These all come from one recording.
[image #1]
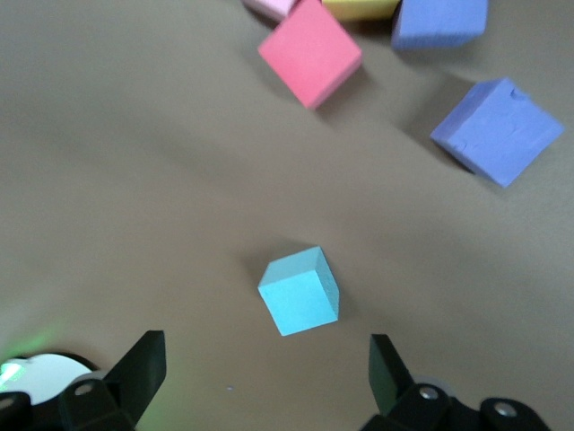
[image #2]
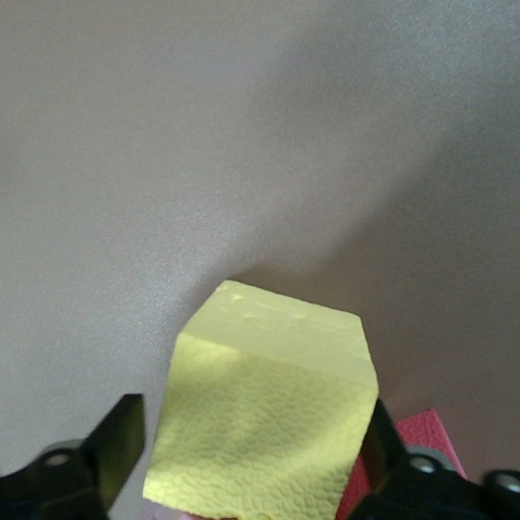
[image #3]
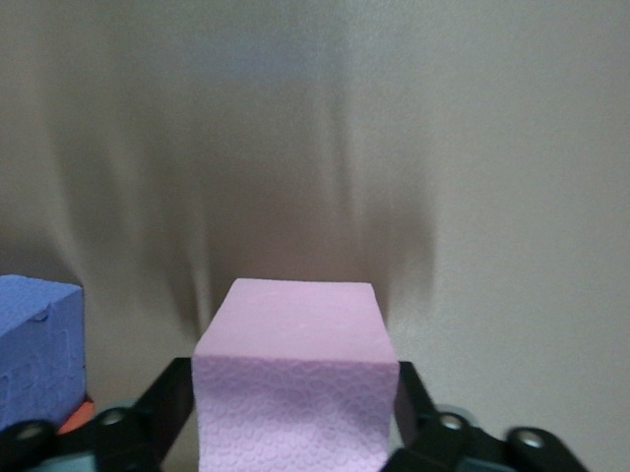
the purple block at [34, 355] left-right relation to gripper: left
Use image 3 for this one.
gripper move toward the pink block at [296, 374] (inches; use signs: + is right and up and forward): [+0.2, +1.0, -1.8]
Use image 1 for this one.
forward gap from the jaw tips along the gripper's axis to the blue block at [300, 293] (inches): 6.7
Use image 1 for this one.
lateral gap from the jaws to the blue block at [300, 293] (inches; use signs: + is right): +0.8
